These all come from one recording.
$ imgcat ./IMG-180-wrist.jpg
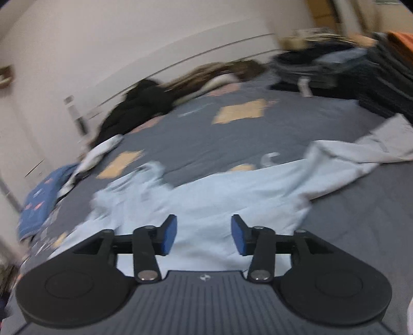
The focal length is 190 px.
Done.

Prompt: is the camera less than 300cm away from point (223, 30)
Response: yes

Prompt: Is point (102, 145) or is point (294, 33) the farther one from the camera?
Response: point (294, 33)

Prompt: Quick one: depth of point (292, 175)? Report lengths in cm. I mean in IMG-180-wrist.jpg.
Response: 28.9cm

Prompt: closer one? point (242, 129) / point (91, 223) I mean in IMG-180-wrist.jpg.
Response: point (91, 223)

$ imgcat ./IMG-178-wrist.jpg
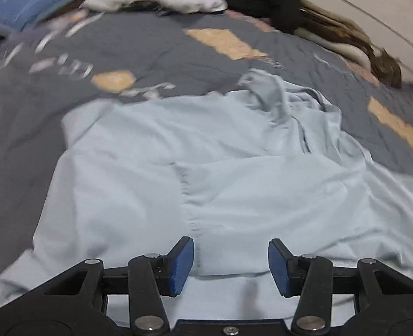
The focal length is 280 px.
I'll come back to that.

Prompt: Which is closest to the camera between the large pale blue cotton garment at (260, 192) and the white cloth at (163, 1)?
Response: the large pale blue cotton garment

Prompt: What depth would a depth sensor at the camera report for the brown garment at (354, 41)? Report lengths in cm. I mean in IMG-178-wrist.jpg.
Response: 121.5cm

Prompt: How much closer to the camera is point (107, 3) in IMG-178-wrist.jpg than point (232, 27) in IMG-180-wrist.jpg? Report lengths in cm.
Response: 66.5cm

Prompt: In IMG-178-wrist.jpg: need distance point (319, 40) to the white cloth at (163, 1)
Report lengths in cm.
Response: 87.2cm

